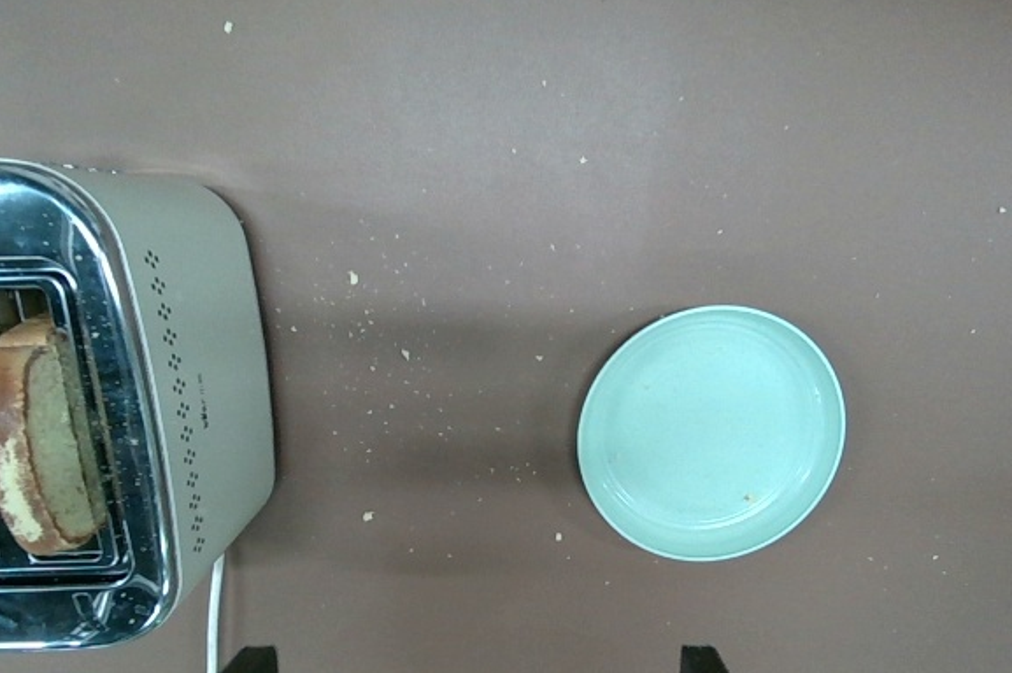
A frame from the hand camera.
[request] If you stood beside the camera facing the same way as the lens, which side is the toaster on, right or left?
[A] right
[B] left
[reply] [B] left
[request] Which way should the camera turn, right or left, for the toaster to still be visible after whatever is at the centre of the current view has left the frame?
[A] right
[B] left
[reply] [B] left
